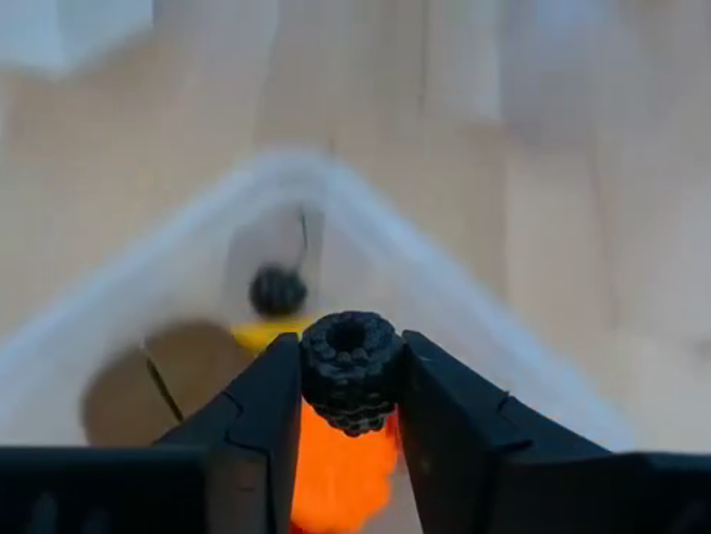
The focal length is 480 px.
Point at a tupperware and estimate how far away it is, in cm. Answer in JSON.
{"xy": [451, 289], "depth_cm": 22.4}
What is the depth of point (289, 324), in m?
0.21
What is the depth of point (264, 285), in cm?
22.0
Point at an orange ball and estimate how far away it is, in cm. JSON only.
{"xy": [339, 473], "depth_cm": 16.8}
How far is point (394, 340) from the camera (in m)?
0.10
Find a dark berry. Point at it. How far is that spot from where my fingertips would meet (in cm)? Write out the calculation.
Where the fingertips would meet: at (351, 355), depth ≈ 11.0 cm
Dark berry: at (350, 364), depth ≈ 9.2 cm
Forward = object depth - fingertip depth = 9.2 - 11.0 = -1.8 cm
Right of the fingertips ≈ -0.2 cm
Down from the fingertips ≈ -0.1 cm
Distance = sqrt(forward^2 + right^2 + down^2) = sqrt((-1.8)^2 + (-0.2)^2 + (-0.1)^2) = 1.8 cm
